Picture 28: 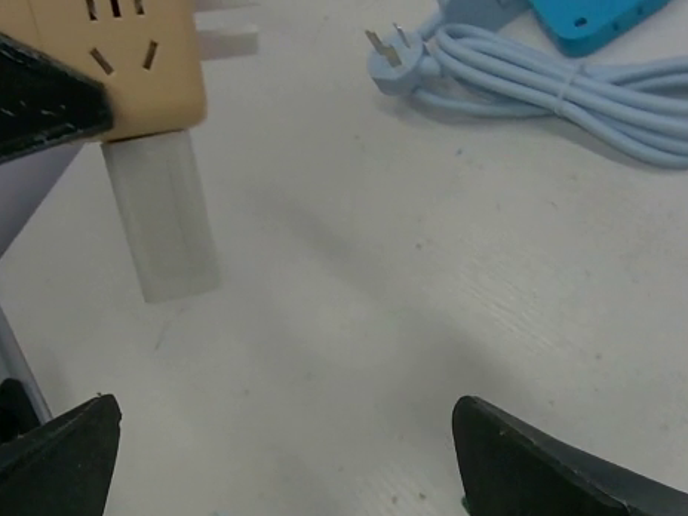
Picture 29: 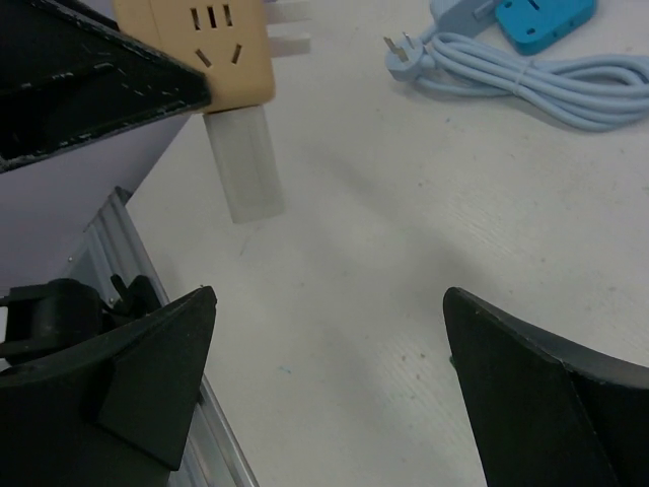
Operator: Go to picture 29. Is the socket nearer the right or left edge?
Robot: left
